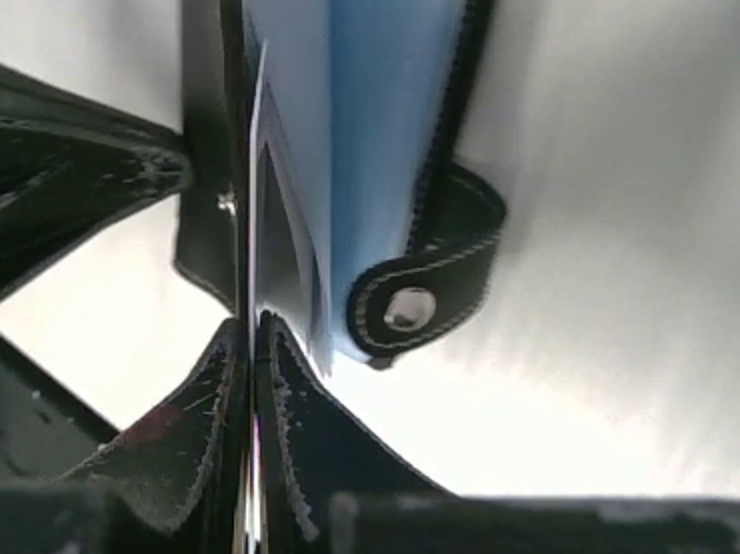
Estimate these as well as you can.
Query: Along the approach axis only, how far from the fingertips to the card holder near (363, 29) (centimetres)? Number only.
Result: 5.9
Query: Is the card holder near (363, 29) on the left or right of the gripper as seen in the photo?
Result: right
